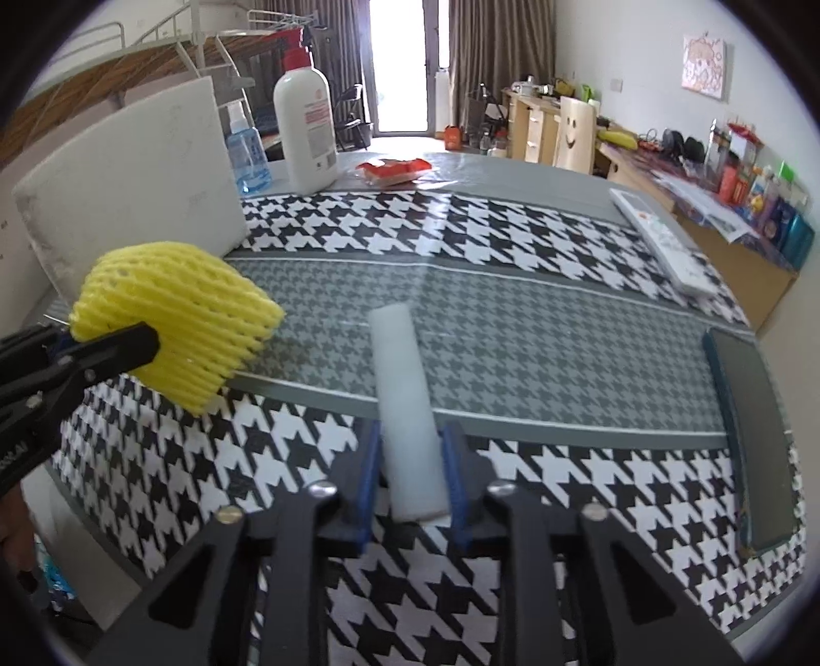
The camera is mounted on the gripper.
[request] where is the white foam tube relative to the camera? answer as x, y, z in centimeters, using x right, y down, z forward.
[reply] 0.2, 4.6, 11.5
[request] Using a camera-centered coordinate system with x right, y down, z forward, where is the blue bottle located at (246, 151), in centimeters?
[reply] -20.6, -24.9, 29.7
